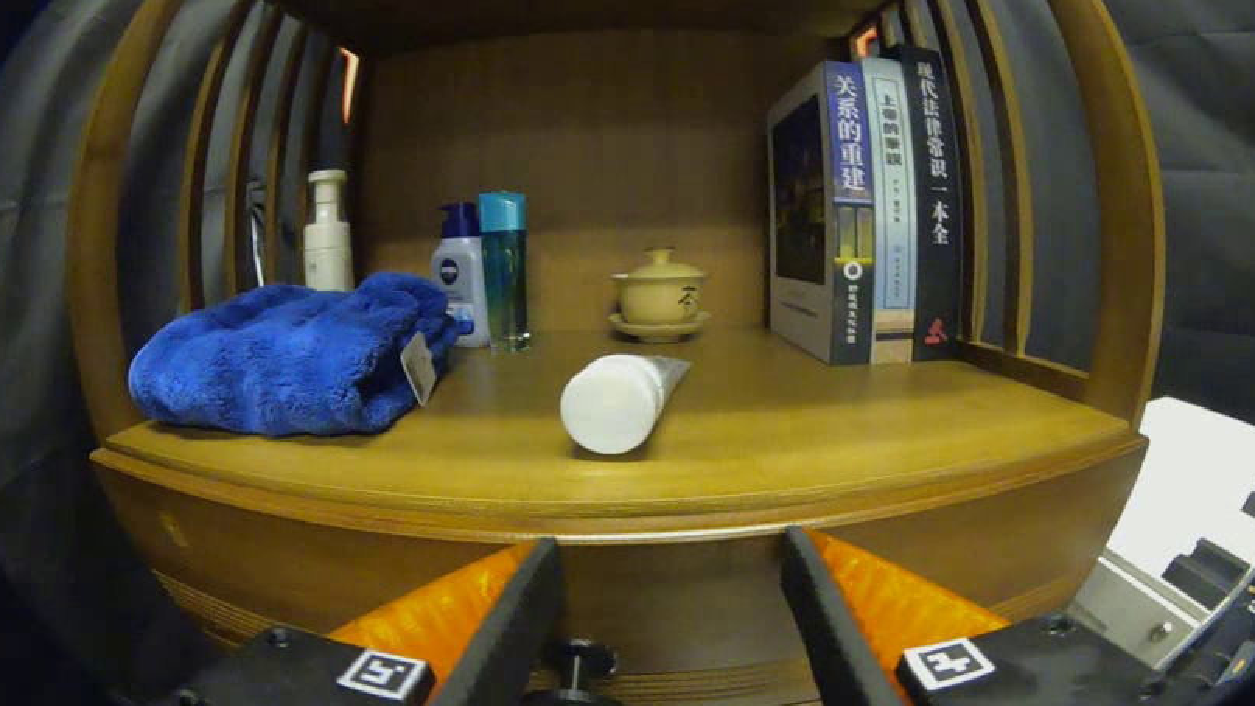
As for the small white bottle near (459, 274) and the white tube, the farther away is the small white bottle.
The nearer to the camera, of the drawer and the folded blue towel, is the drawer.
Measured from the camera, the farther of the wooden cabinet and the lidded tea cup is the lidded tea cup.
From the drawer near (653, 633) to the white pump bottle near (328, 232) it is 44.1 cm.
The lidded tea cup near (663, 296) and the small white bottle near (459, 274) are 18.1 cm apart.
